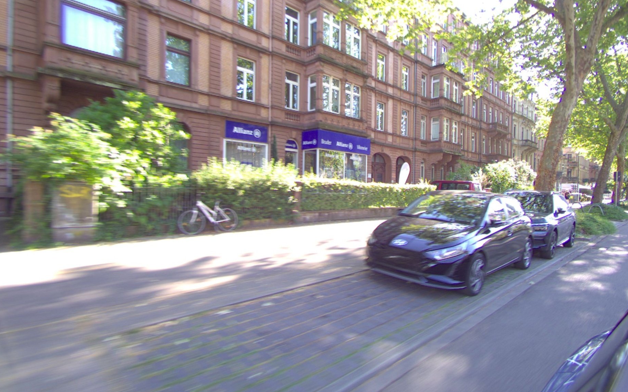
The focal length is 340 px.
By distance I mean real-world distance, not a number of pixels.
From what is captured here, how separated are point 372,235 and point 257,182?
19.8 ft

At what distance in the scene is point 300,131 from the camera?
65.6ft

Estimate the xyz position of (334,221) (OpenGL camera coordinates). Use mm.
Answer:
(777, -946, -13084)

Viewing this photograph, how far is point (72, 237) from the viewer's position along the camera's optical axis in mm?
7297

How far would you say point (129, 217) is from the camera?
8.21 metres

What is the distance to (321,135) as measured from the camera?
19259mm

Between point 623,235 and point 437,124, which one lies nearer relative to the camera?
point 623,235

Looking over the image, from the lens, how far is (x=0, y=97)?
10937mm

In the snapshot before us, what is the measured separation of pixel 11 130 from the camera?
11.1m

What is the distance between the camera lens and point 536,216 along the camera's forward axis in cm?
782

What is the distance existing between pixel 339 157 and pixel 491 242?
1853 cm

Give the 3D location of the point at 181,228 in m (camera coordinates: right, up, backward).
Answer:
(-3.57, -0.84, -9.06)

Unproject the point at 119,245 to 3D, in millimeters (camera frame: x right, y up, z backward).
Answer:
(-4261, -1049, -7343)

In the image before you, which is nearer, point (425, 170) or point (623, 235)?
point (623, 235)

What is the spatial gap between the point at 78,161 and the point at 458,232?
789 cm

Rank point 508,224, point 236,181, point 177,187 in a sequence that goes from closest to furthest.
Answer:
point 508,224
point 177,187
point 236,181

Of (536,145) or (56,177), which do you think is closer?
(56,177)

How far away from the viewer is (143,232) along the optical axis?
8552 millimetres

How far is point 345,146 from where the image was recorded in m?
20.7

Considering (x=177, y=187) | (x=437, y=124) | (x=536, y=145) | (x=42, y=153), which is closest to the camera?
(x=42, y=153)

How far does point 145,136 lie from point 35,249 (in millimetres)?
5060

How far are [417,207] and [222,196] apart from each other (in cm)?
604

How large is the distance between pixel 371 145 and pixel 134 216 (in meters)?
19.0
